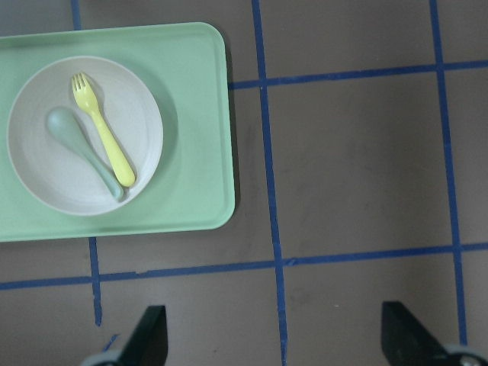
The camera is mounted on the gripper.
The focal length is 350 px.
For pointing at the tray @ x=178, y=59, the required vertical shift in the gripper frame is up.
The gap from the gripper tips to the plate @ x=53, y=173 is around 42 cm.
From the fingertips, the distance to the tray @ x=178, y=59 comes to 39 cm.
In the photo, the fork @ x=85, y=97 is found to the left of the gripper.
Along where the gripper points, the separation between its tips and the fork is 31 cm.
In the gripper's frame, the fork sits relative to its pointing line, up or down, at 14 cm up.
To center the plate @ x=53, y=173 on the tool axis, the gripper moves 27 cm left and 4 cm up.
